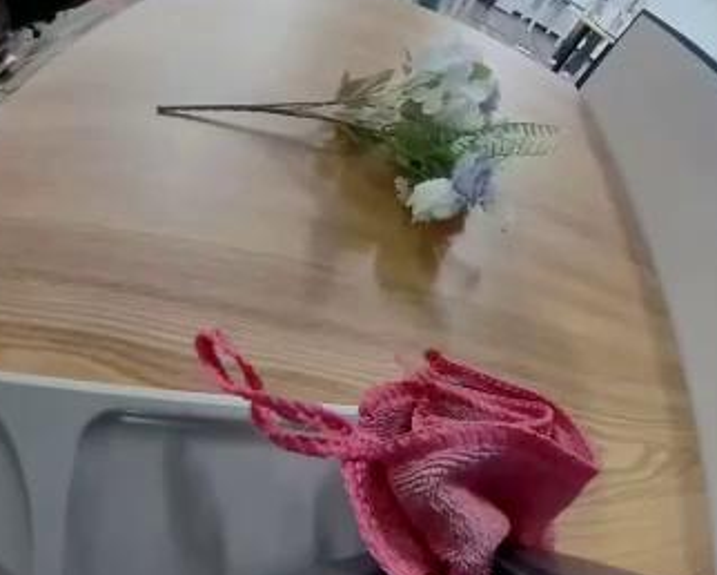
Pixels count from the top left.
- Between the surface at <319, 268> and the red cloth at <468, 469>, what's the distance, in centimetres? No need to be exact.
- 19cm.
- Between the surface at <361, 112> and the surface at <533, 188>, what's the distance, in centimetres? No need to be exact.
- 21cm.
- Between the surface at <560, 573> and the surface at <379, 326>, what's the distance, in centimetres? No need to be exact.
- 18cm.
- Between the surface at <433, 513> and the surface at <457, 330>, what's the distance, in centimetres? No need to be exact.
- 18cm.
